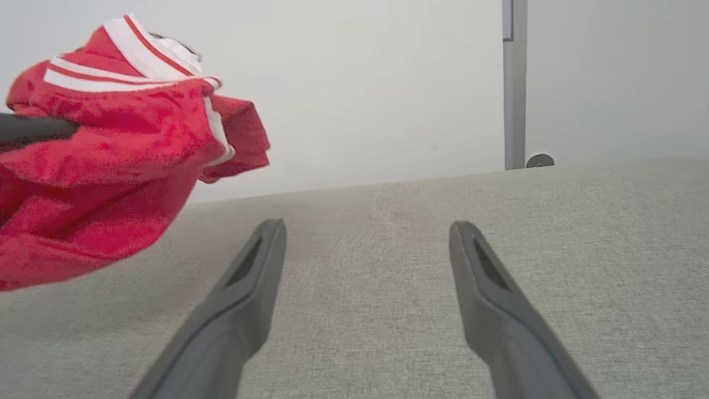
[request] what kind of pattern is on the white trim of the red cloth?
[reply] stripes
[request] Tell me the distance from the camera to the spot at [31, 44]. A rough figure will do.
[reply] 23in.
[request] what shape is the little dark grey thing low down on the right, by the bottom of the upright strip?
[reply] rounded, like a half circle
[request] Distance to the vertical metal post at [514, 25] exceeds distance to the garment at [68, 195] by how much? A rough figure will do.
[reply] 12in.
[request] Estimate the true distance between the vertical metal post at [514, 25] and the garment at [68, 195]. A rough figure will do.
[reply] 21in.
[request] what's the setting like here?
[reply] it's a plain grey, fabric-looking surface with a pale wall or panel behind it.
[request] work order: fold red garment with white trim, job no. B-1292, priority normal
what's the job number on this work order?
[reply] the job number is B-1292.
